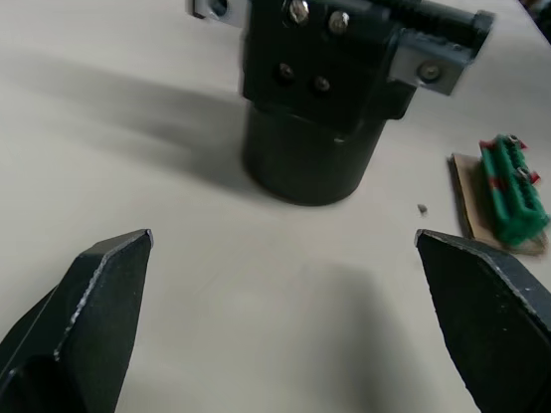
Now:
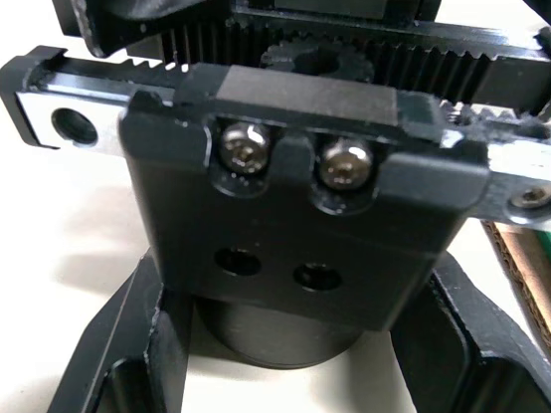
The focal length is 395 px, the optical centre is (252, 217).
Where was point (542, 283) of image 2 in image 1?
[475, 198]
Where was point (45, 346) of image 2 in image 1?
[156, 165]
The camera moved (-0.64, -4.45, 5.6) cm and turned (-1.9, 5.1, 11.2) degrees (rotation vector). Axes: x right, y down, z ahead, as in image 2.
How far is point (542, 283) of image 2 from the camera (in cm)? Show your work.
Match in image 1: (475, 198)
Lens distortion: too large to triangulate
Depth by eye ≈ 10.0 cm
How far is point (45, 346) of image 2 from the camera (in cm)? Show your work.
Match in image 1: (156, 165)
Lens distortion: small
Without the rotation = (156, 165) rotated by (1.9, -5.1, -11.2) degrees = (108, 174)
Shift in y = 174 - 346 = -172 px
Pixels from centre = 174 - 217 = -43 px
Depth = (focal length · move down - pixels from centre · move ahead) / shift = (395 · (-4.45) - (-43) · 5.6) / (-172) = (-1757.75 - (-240.8)) / (-172) = -1516.95 / (-172) = 8.8 cm
